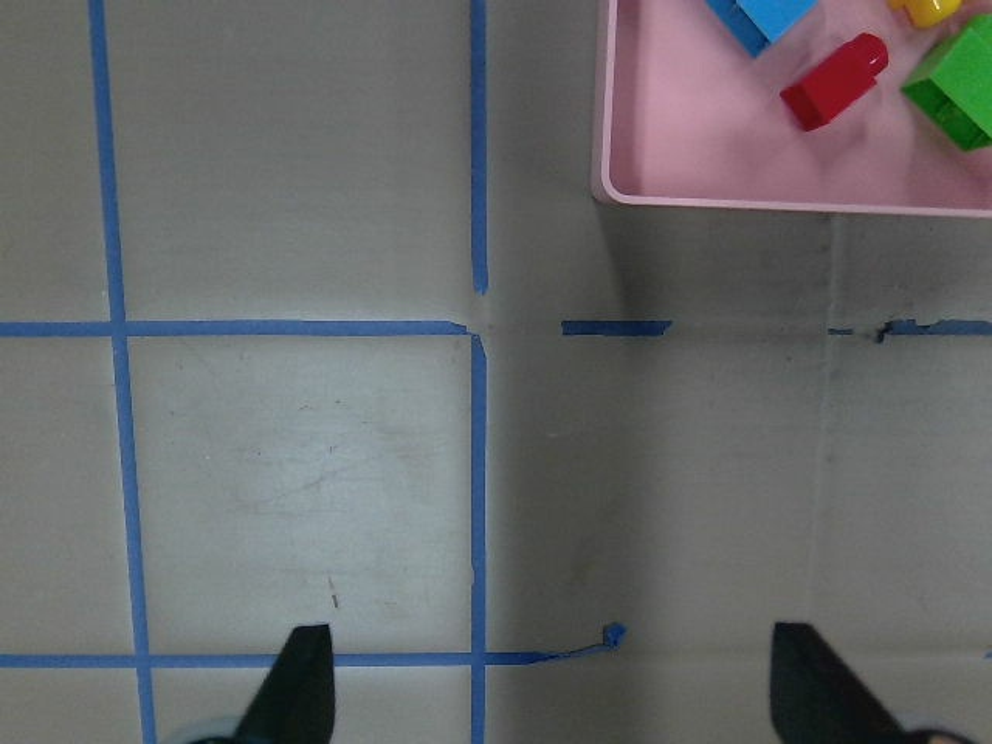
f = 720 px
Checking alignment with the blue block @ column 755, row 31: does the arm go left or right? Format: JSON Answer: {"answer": "right"}
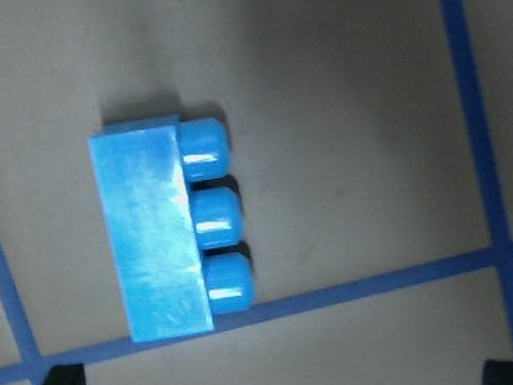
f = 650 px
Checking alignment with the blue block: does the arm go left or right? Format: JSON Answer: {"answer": "left"}
